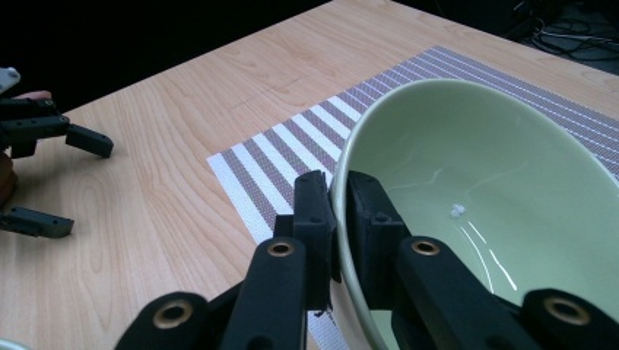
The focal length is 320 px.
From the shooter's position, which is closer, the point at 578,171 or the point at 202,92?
the point at 578,171

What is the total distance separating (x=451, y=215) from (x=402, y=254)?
121 millimetres

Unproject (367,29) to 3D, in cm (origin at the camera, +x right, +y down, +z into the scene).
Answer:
(8.1, -20.2, 44.1)

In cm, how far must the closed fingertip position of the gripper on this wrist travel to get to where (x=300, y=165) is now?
17.3

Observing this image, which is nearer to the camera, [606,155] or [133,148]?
[606,155]

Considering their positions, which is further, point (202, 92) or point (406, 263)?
point (202, 92)

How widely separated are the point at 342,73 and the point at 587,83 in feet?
0.799

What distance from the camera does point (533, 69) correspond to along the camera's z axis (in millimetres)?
333

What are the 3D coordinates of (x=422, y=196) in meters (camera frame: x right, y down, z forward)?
(0.063, 0.012, 0.174)

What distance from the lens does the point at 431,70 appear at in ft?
1.165

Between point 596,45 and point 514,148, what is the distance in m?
2.027

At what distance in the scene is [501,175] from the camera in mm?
162

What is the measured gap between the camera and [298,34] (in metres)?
0.458

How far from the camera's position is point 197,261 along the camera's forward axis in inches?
9.17

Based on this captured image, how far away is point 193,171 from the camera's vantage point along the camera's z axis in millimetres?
298

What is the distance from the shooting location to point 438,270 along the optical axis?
61mm

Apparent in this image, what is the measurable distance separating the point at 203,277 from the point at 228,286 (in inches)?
0.82

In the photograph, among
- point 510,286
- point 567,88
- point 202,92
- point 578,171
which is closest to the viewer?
point 578,171

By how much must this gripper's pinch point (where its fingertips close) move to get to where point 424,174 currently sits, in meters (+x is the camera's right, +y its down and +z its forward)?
(0.054, -0.007, 0.061)

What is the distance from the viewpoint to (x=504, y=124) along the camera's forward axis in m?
0.149

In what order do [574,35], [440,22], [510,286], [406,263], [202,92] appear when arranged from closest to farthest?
[406,263] < [510,286] < [202,92] < [440,22] < [574,35]

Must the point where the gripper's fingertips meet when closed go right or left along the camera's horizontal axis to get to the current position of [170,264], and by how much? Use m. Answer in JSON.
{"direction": "left", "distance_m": 0.112}

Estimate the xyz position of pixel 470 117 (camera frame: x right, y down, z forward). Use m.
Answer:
(0.080, -0.028, 0.156)

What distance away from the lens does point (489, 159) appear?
163 millimetres

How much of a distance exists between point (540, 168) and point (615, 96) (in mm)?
236

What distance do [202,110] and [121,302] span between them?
21.9 cm

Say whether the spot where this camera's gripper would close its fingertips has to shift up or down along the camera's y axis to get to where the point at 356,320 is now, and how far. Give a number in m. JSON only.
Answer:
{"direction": "down", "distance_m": 0.027}
